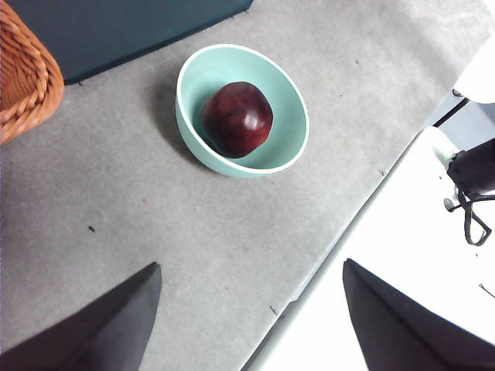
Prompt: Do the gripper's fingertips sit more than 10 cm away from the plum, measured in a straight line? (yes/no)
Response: Yes

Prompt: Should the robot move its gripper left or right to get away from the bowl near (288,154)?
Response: Left

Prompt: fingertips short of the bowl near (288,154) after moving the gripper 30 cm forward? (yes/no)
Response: No

